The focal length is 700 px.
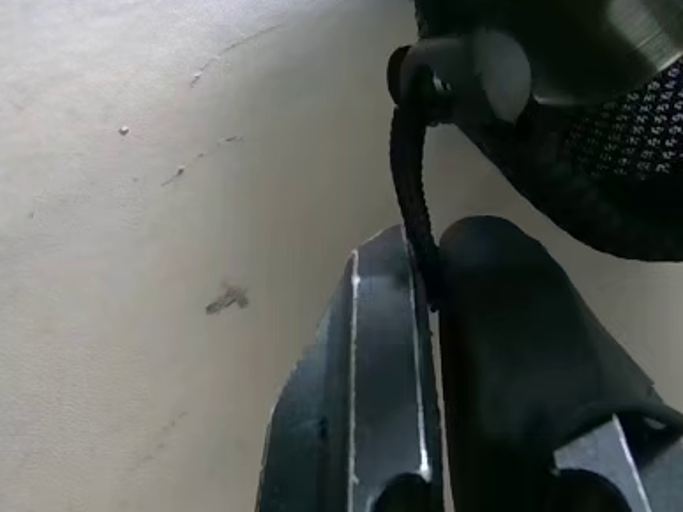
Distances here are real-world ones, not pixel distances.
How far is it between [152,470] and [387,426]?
0.074 meters

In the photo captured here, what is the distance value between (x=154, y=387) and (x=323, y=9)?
3.96 inches

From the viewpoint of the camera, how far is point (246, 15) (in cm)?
17.4

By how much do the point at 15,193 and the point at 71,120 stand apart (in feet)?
0.072

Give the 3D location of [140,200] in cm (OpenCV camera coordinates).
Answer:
(-4.3, -1.2, 15.1)

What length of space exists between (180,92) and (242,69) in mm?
16

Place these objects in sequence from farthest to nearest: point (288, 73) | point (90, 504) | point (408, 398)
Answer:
point (288, 73) > point (90, 504) > point (408, 398)

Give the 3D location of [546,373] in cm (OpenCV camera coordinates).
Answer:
(1.9, 1.1, 6.5)

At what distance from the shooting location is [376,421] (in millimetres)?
63

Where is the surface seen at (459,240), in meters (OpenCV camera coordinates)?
(0.015, -0.002, 0.085)

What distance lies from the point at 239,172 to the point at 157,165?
0.019m

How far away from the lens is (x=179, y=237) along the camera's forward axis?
0.477 feet

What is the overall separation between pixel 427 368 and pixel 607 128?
0.085 metres

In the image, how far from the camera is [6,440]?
12.7cm

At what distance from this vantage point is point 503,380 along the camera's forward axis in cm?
6.5

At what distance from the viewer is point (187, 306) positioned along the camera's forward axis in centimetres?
13.7

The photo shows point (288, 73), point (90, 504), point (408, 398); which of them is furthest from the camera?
point (288, 73)

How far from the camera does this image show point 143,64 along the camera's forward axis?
0.558 ft

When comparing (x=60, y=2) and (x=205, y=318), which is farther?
(x=60, y=2)

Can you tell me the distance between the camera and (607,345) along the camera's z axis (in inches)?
2.66

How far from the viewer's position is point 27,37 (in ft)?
0.585

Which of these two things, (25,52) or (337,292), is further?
(25,52)

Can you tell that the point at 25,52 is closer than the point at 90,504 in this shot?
No
